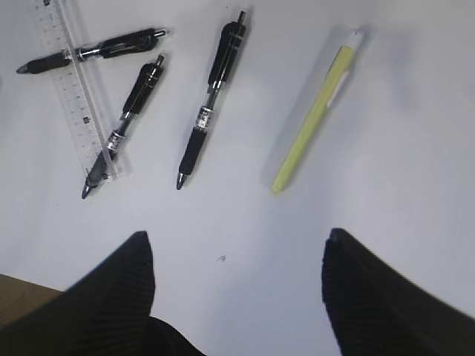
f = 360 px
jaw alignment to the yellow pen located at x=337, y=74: 2.8 inches to the right; 1.0 inches up
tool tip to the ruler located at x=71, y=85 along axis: 8.9 inches
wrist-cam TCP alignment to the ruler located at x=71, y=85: 5.5 inches to the left; 0.1 inches up
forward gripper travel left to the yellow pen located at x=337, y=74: 5.9 inches
